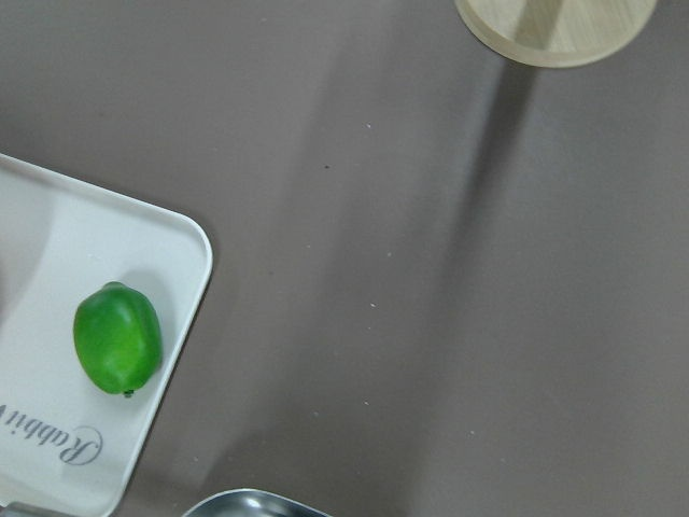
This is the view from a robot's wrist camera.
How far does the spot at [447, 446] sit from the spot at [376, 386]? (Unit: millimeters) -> 59 millimeters.
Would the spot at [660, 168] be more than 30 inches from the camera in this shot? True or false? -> False.
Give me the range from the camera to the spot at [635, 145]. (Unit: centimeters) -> 34.4 centimeters.
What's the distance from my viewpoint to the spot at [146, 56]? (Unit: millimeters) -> 394 millimeters.
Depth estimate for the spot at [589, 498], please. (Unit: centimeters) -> 30.6 centimeters.
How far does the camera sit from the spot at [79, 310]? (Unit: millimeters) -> 316 millimeters.
